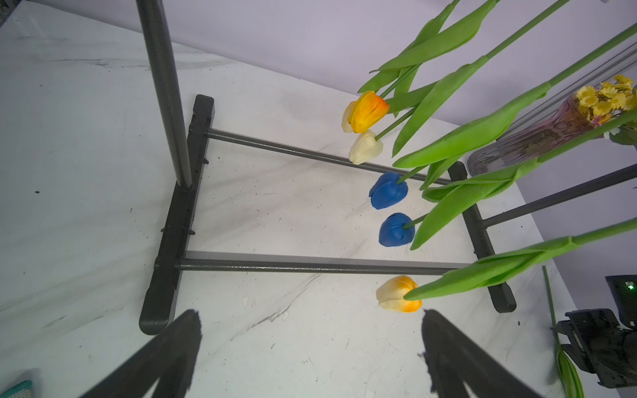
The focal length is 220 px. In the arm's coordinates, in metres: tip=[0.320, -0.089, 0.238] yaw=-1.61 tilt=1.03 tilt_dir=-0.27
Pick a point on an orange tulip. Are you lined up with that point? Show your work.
Orange tulip: pixel (366, 111)
Going straight down, the gripper lands at: (249, 328)
Gap right in the image ≈ 0.074 m
Gap up in the image ≈ 0.189 m
Image right, in the arm's axes = (cos(yaw), sin(yaw)) = (cos(-1.61), sin(-1.61)) = (-0.039, -0.999)
Image up, in the arm's axes = (-sin(yaw), cos(yaw)) = (0.999, -0.039)
Move = gap right × image right + gap up × image up = 0.074 × (-0.039, -0.999) + 0.189 × (0.999, -0.039) = (0.186, -0.081) m
Goal = tip + move = (0.320, -0.089) + (0.186, -0.081) = (0.506, -0.170) m
Length of the move = √(0.186² + (-0.081)²) = 0.203 m
Lined up (within 0.02 m)? 0.203 ≥ 0.02, so no
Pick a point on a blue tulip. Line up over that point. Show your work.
Blue tulip: pixel (392, 236)
Going straight down, the gripper lands at: (249, 328)
Gap right in the image ≈ 0.130 m
Gap up in the image ≈ 0.083 m
Image right, in the arm's axes = (cos(yaw), sin(yaw)) = (cos(-1.61), sin(-1.61)) = (-0.039, -0.999)
Image up, in the arm's axes = (-sin(yaw), cos(yaw)) = (0.999, -0.039)
Move = gap right × image right + gap up × image up = 0.130 × (-0.039, -0.999) + 0.083 × (0.999, -0.039) = (0.078, -0.133) m
Goal = tip + move = (0.320, -0.089) + (0.078, -0.133) = (0.398, -0.222) m
Length of the move = √(0.078² + (-0.133)²) = 0.154 m
Lined up before the move (within 0.02 m)? 0.154 ≥ 0.02, so no
